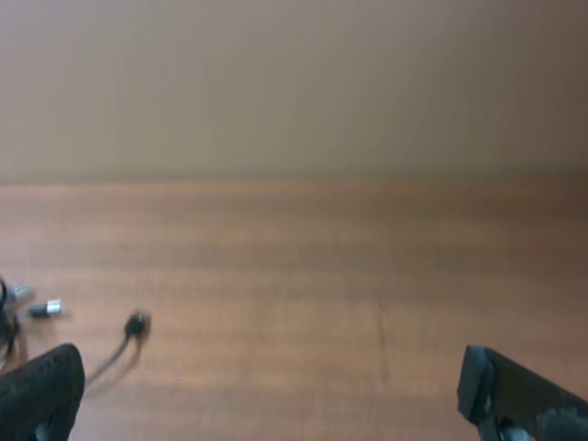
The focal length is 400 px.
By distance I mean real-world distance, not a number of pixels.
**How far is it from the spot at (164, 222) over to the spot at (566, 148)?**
60.4 centimetres

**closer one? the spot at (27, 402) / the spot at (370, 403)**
the spot at (27, 402)

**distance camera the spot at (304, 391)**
29.1 centimetres

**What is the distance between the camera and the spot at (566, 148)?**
61.6 centimetres

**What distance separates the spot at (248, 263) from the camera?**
43.3 centimetres

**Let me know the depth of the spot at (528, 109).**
58.9 centimetres

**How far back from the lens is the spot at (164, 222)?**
51.8 centimetres

